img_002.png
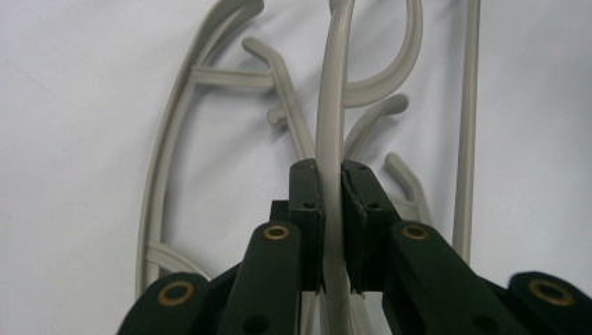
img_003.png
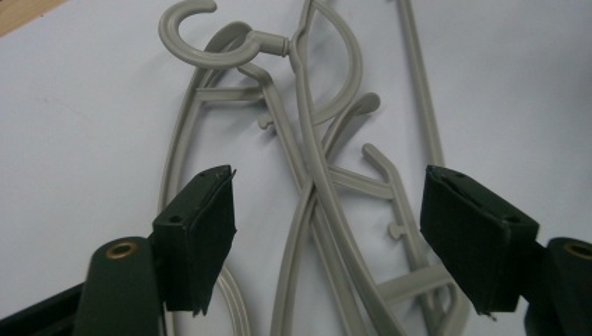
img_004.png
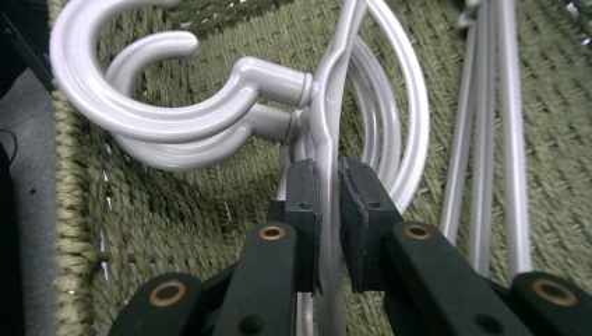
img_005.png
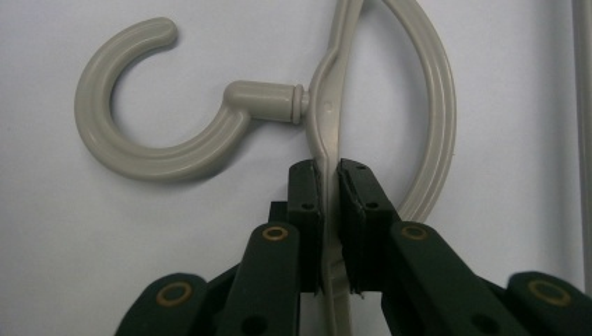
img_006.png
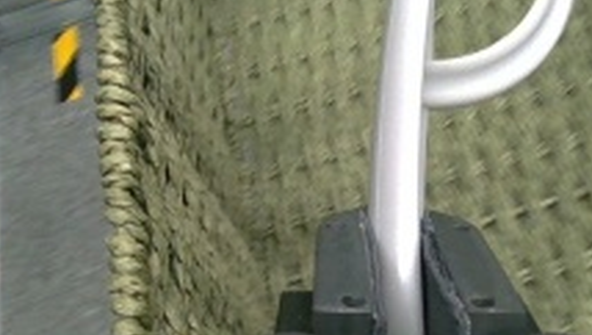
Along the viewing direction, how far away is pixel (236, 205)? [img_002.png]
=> About 0.165 metres
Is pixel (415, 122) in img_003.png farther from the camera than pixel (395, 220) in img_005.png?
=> Yep
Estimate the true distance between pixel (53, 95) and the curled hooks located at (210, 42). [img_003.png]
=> About 0.133 metres
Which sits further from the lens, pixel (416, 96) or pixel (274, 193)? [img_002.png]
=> Pixel (416, 96)
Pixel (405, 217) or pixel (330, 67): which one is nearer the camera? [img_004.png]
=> Pixel (330, 67)
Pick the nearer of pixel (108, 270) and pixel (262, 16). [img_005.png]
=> Pixel (108, 270)
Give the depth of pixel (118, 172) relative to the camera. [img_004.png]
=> About 0.093 metres
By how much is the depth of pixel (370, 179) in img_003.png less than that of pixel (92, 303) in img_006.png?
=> 0.738 metres
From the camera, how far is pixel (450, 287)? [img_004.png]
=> About 0.053 metres
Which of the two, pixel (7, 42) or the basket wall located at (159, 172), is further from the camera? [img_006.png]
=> Pixel (7, 42)
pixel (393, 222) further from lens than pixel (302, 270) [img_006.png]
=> Nope
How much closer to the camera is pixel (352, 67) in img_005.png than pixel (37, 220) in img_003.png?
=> 0.072 metres
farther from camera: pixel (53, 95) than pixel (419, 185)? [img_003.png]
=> Yep
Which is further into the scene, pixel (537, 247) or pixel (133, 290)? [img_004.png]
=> Pixel (537, 247)
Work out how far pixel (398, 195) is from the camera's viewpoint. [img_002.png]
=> About 0.174 metres
